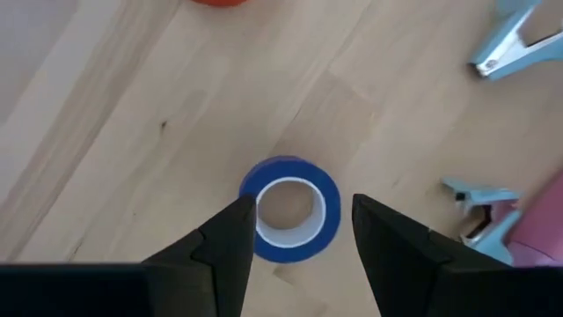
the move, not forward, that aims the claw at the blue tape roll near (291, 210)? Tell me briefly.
Move 3 mm left and 43 mm down.
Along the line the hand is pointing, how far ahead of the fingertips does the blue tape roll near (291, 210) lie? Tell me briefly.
69 mm in the pointing direction.
